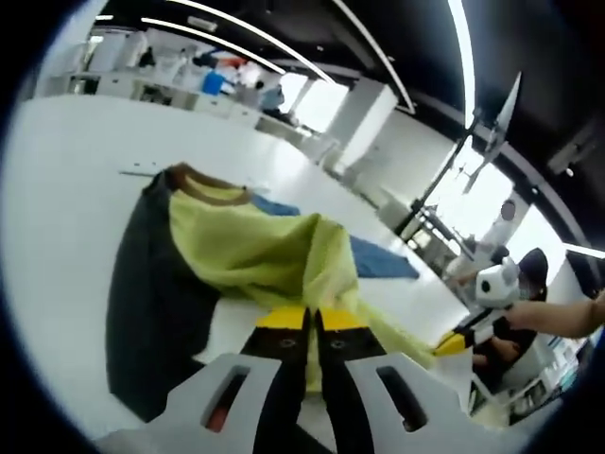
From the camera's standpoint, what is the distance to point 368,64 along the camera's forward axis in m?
3.030

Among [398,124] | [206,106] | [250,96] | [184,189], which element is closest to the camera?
[184,189]

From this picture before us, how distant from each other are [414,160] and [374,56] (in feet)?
7.863

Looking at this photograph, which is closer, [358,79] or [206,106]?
[206,106]

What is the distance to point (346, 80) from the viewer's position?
423.9cm

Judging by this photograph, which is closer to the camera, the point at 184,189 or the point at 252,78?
the point at 184,189

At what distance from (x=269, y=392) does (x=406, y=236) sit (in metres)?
2.066

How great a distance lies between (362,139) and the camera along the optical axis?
403.6cm

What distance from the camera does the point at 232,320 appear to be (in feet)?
0.471

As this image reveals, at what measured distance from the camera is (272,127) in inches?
92.86

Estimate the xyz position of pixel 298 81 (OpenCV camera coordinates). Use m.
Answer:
(-0.375, -4.242, 4.989)

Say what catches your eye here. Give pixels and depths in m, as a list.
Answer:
- brown collar (203, 189): 0.253 m
- yellow-green garment (255, 255): 0.165 m

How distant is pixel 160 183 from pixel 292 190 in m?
0.309

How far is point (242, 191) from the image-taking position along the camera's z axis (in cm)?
31.6

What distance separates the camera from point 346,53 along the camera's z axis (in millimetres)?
2999

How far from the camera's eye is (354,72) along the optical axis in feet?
12.084

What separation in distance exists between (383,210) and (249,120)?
185.4cm

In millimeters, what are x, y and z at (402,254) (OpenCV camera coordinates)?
(259, 91, 524)
